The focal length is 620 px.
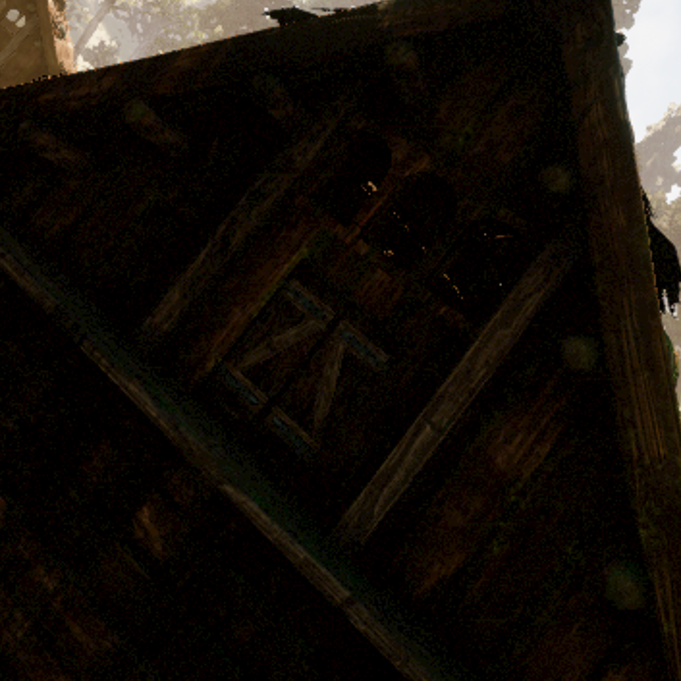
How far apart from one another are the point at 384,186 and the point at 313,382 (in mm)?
1510

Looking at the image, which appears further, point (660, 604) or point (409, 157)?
point (409, 157)

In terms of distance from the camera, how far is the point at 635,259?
3288 mm

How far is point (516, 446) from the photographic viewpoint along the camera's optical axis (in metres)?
3.96

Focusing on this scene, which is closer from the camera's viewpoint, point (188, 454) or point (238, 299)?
point (188, 454)

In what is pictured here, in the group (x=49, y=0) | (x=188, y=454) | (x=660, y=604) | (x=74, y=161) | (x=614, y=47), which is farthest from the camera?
(x=49, y=0)

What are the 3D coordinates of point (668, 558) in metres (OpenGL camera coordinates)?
(1.68, -1.11, -3.09)

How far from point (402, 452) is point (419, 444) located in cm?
12

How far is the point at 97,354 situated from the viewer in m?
4.52

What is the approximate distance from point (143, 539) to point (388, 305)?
2161 mm

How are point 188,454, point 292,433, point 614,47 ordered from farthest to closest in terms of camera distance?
point 292,433 > point 188,454 > point 614,47

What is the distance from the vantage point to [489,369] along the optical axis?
394 centimetres

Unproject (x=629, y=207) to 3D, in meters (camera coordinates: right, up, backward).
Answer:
(1.69, 0.77, -3.33)

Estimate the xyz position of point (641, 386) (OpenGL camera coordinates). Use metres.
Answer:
(1.65, -0.25, -3.21)

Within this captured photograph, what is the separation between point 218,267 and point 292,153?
1.01 meters

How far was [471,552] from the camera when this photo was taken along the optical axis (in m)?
3.99

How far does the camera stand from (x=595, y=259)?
11.0ft

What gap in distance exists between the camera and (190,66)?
14.9ft

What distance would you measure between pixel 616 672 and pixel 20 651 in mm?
3707

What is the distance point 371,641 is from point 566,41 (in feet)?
12.2

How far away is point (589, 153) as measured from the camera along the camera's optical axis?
3434mm

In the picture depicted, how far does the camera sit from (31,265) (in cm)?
501

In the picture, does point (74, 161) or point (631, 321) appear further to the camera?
point (74, 161)
